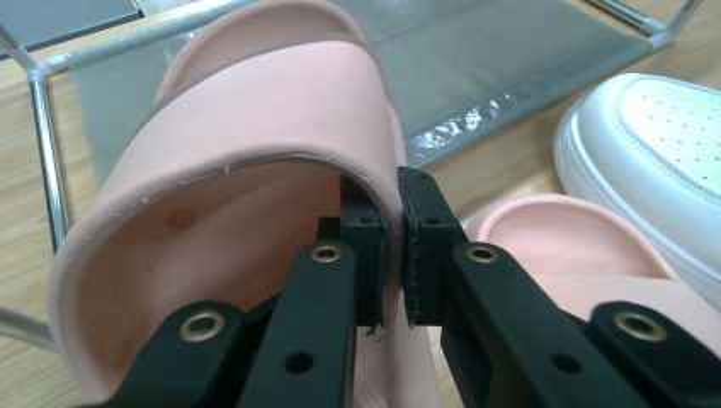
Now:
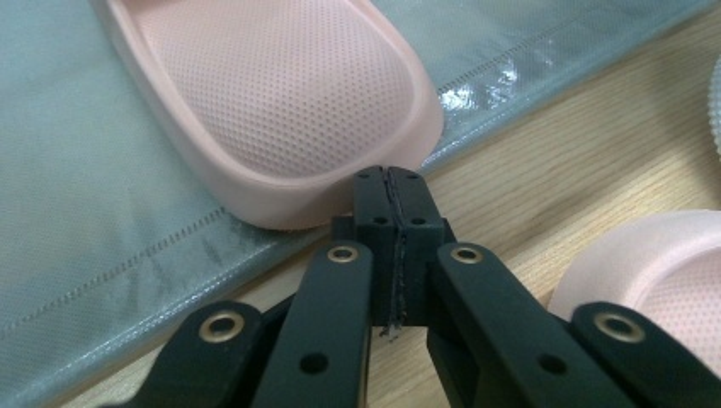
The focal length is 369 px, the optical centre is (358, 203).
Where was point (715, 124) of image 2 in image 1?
[555, 157]
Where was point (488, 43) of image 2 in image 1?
[440, 110]
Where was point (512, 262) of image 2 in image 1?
hidden
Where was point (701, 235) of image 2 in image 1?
[519, 198]
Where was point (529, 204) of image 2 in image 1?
[458, 200]
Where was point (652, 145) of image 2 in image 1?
[531, 169]
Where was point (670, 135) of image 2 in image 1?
[541, 164]
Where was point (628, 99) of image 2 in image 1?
[520, 144]
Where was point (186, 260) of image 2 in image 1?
hidden
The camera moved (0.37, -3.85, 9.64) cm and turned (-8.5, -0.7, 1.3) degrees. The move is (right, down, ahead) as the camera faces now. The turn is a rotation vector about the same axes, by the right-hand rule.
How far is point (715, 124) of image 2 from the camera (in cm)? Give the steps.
Match in image 1: (555, 157)
Lens distortion: small
Without the rotation = (555, 157) rotated by (8.5, 0.7, -1.3) degrees = (565, 95)
Shift in x = 565 - 715 = -150 px
Pixels from centre = 565 - 358 = 207 px
Depth = (focal length * move right - pixels from centre * move ahead) / shift = (369 * 0.37 - 207 * 9.64) / (-150) = (136.53 - 1995.48) / (-150) = -1858.95 / (-150) = 12.4 cm
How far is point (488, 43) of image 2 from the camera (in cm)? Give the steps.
Match in image 1: (440, 110)
Lens distortion: small
Without the rotation = (440, 110) rotated by (8.5, 0.7, -1.3) degrees = (446, 47)
Shift in x = 446 - 488 = -42 px
Pixels from centre = 446 - 358 = 88 px
Depth = (focal length * move right - pixels from centre * move ahead) / shift = (369 * 0.37 - 88 * 9.64) / (-42) = (136.53 - 848.32) / (-42) = -711.79 / (-42) = 16.9 cm
